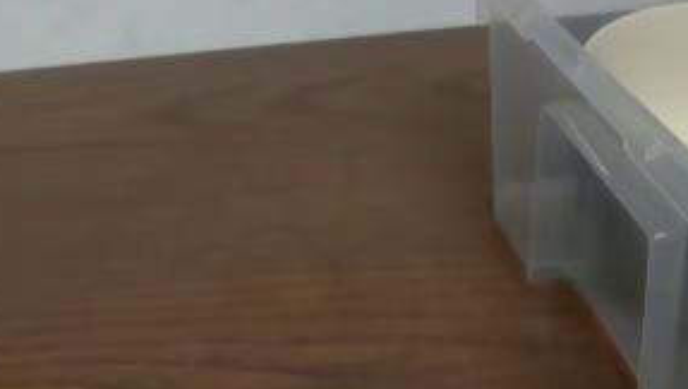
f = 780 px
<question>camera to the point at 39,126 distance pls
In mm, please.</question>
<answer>518 millimetres</answer>
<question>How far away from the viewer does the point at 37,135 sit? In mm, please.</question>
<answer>509 millimetres</answer>
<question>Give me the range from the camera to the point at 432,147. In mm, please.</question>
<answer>481 millimetres</answer>
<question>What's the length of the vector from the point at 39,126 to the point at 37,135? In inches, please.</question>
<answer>0.5 inches</answer>
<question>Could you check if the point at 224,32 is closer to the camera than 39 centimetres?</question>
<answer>no</answer>
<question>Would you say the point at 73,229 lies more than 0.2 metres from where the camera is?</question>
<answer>yes</answer>
